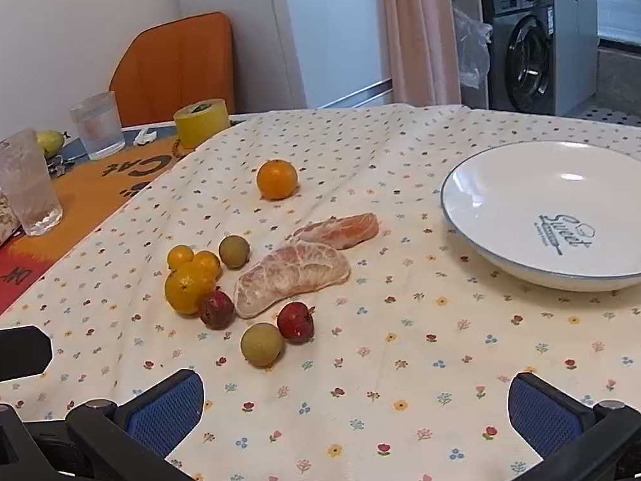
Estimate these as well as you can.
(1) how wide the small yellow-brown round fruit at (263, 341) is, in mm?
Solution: about 26 millimetres
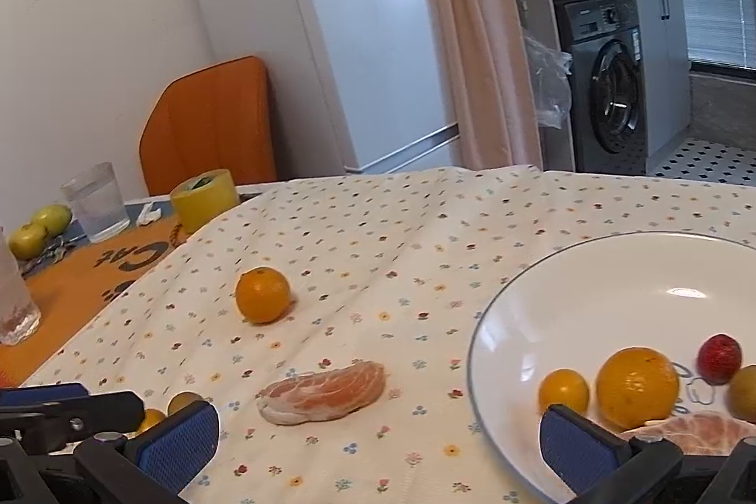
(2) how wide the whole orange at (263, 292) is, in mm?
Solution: about 41 millimetres
